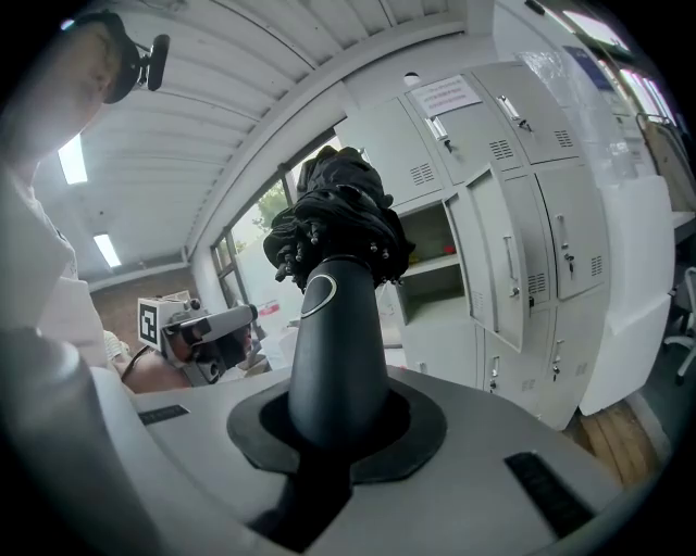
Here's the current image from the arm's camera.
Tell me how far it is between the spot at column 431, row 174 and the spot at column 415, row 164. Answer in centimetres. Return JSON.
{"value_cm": 6}
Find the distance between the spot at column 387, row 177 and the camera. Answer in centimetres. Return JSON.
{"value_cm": 54}
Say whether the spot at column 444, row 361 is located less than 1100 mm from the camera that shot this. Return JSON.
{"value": true}
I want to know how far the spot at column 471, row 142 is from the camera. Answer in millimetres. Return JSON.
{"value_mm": 377}
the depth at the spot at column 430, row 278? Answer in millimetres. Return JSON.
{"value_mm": 922}
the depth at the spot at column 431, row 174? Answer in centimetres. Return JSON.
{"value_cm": 47}
